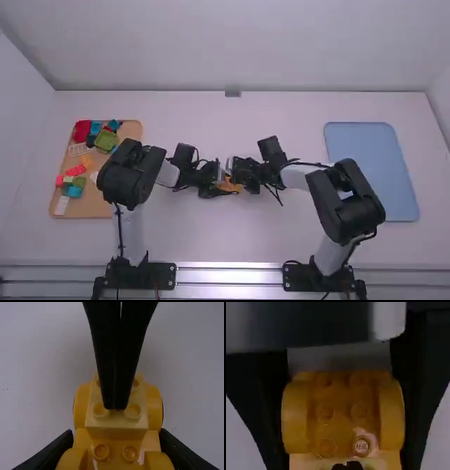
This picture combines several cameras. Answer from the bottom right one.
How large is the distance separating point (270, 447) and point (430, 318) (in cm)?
8.3

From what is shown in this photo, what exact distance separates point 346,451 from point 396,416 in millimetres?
25

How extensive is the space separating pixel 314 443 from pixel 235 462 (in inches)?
2.24

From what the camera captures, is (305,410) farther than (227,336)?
Yes

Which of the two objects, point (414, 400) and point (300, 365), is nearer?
point (414, 400)

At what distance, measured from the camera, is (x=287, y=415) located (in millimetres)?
112

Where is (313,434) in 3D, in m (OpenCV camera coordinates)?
(-0.010, 0.020, 0.114)

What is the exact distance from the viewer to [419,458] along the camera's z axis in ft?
0.418

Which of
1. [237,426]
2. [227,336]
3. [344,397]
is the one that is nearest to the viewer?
[227,336]

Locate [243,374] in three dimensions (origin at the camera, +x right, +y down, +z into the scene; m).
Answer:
(-0.035, -0.004, 0.101)

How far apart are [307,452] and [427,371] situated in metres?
0.058

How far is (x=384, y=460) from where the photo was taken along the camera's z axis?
11.2cm

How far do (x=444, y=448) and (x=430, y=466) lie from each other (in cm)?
1.2

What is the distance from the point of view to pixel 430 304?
0.289 feet

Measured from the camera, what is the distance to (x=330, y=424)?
0.115 meters

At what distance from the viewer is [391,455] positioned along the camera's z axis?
0.374 feet

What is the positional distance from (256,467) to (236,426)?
0.026 meters

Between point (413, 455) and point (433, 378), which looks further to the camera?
point (413, 455)

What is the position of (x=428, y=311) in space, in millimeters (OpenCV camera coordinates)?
(30, -25, 90)

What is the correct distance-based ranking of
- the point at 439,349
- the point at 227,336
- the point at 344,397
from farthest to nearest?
the point at 344,397 → the point at 439,349 → the point at 227,336

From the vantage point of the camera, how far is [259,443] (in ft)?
0.388

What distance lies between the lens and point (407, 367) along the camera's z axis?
0.116 m

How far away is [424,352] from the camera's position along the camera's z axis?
0.096 meters
